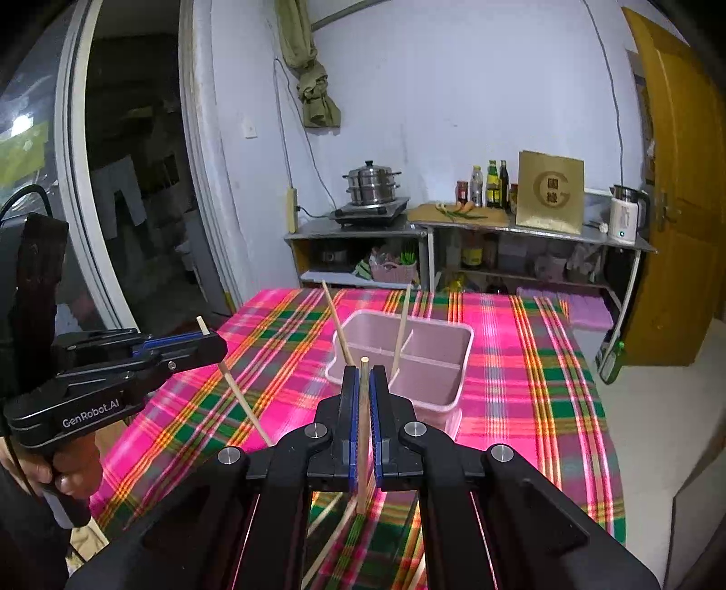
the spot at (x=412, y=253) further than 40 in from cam Yes
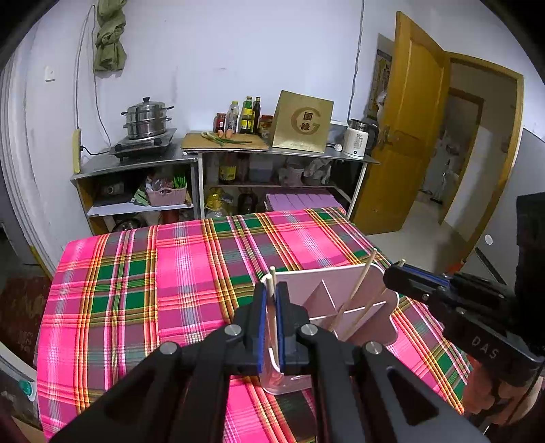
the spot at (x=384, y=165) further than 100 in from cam No
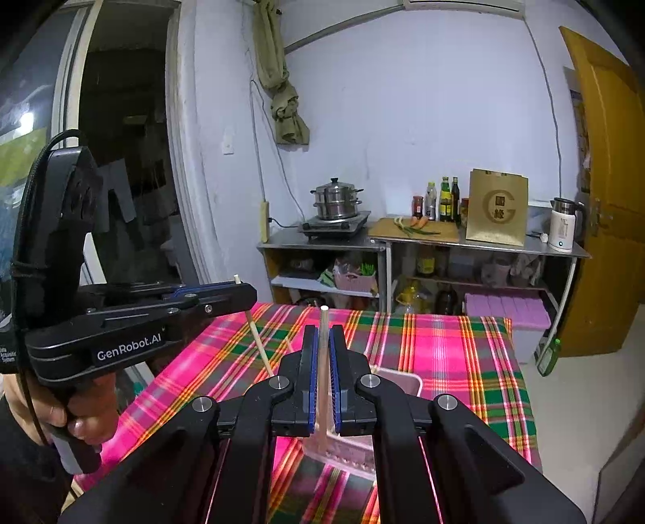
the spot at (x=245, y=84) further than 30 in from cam Yes
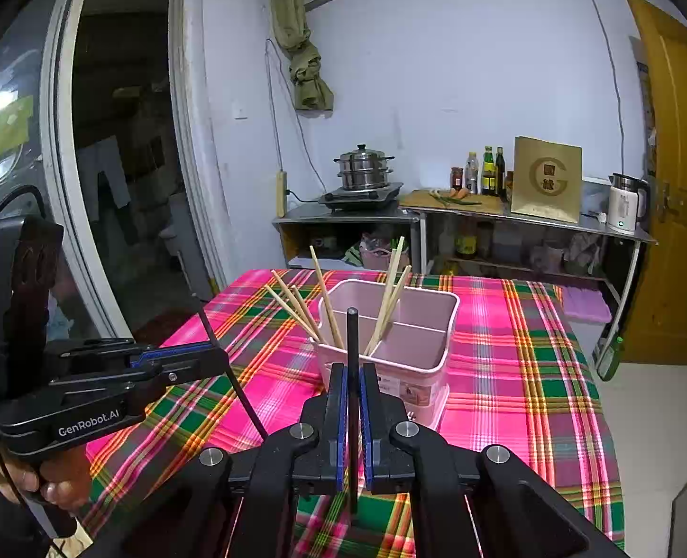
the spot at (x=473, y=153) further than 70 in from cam No
